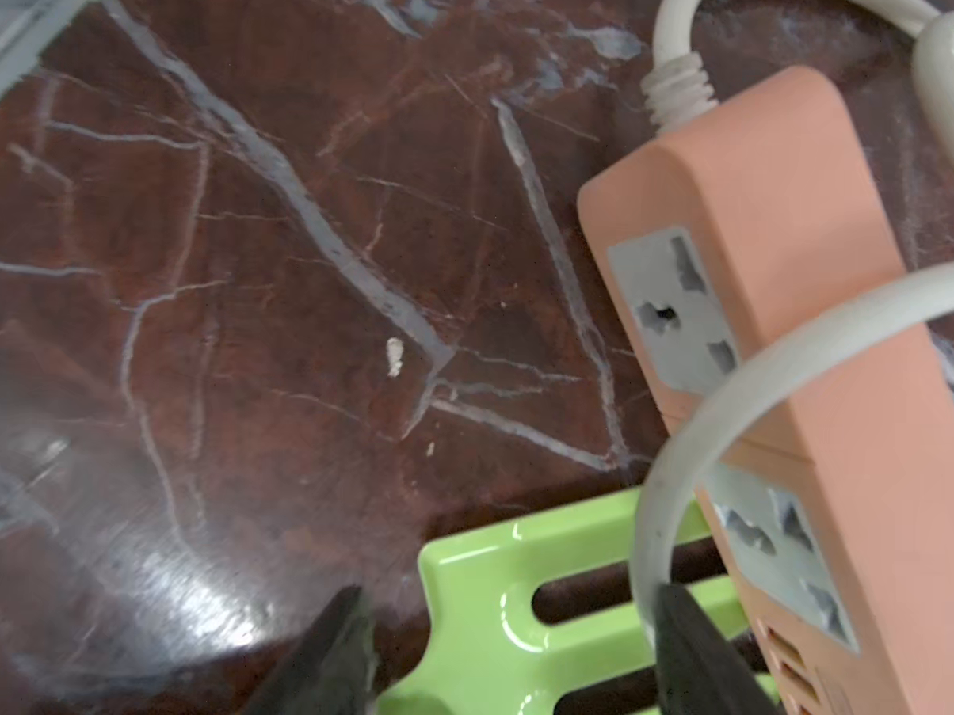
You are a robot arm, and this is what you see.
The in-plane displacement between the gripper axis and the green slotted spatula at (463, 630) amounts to 1.2 cm to the left and 3.4 cm down.
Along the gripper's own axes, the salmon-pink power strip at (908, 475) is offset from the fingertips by 6.9 cm to the right, 2.3 cm up and 0.8 cm forward.
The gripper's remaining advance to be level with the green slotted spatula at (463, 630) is 2.0 cm.
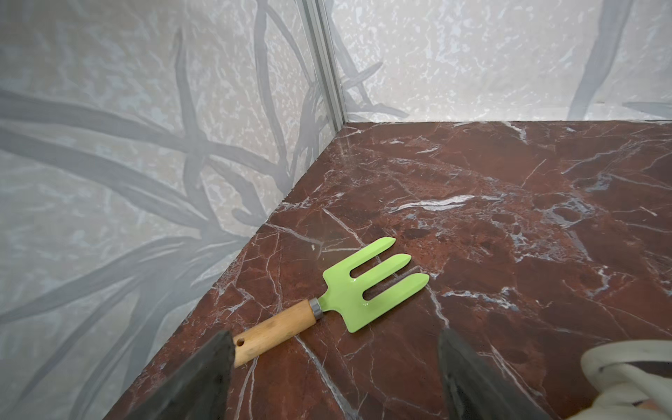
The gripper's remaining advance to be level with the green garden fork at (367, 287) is 10.9 cm.
